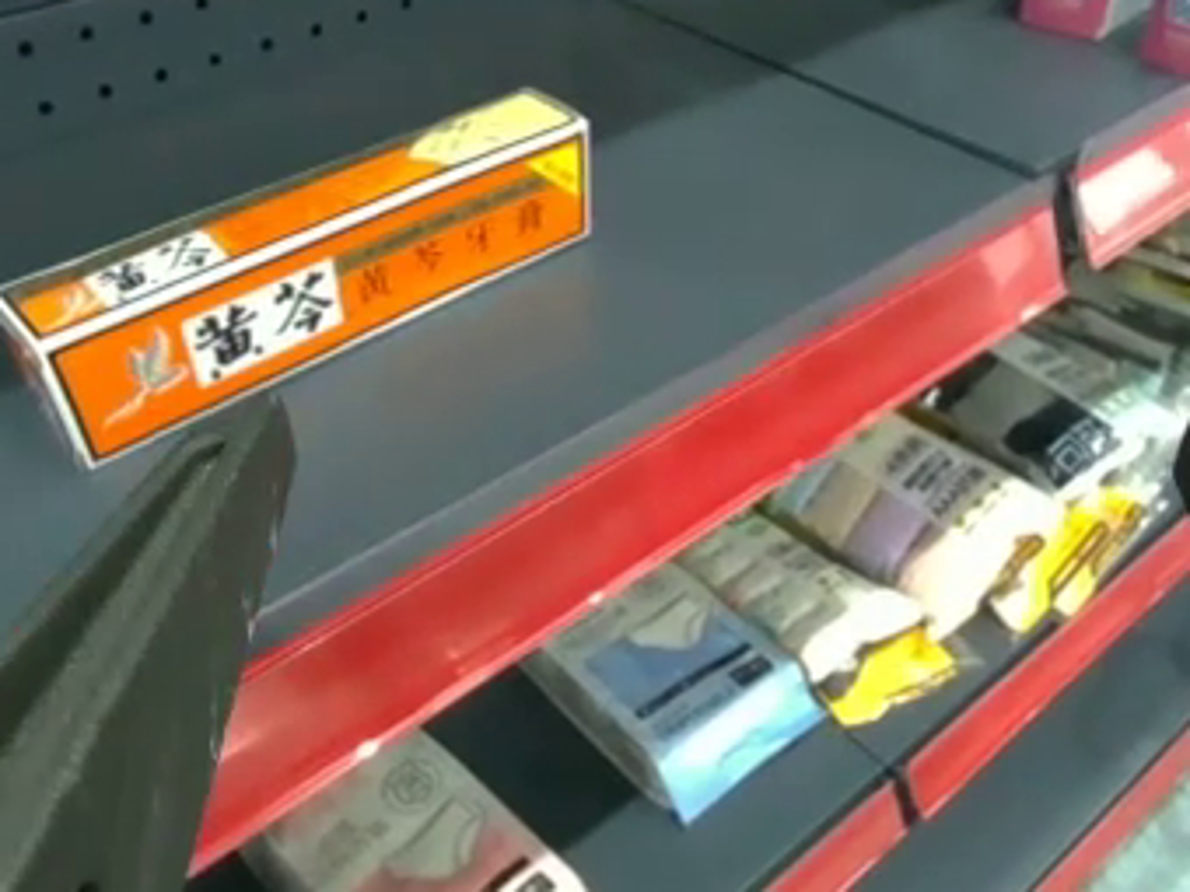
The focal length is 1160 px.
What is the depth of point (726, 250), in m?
0.409
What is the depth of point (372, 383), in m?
0.356
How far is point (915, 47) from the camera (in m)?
0.547
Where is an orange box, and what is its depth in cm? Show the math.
Pixel: (295, 271)
Opposite edges: (33, 383), (590, 144)
Size in the image = √((590 − 33)² + (383 − 144)²) = 606 px
Real size ≈ 18.8 cm
Distance from the camera = focal length × real size ÷ size in the image = 1160 × 18.8 ÷ 606 = 36.0 cm
